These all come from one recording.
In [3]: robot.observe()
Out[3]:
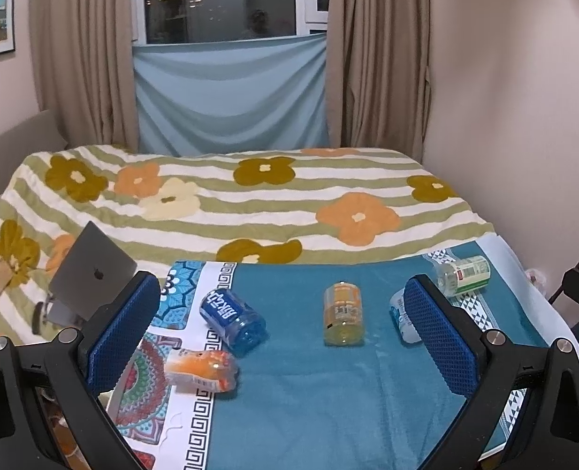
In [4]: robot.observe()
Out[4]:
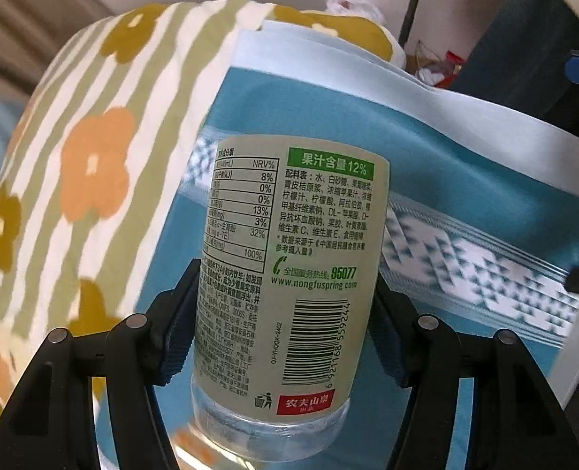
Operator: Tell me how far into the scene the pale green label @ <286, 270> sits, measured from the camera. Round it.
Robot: 0.07 m.
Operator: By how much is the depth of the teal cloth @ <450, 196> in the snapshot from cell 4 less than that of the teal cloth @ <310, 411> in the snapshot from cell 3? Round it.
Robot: 0.11 m.
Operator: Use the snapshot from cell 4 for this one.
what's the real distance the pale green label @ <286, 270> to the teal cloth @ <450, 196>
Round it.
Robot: 0.20 m.
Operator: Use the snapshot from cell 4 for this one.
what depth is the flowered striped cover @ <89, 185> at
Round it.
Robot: 0.51 m.
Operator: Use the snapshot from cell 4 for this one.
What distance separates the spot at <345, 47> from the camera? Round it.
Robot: 0.20 m.
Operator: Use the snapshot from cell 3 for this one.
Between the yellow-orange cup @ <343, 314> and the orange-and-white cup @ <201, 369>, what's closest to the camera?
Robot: The orange-and-white cup.
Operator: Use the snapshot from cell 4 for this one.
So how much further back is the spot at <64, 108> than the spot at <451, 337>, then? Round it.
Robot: 0.49 m.
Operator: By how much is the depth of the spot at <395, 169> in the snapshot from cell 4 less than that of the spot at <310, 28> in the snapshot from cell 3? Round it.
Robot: 1.03 m.
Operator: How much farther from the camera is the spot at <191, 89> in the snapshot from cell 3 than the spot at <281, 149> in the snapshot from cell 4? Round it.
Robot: 1.30 m.
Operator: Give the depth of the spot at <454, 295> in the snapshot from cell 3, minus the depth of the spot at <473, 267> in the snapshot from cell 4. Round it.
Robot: 0.23 m.
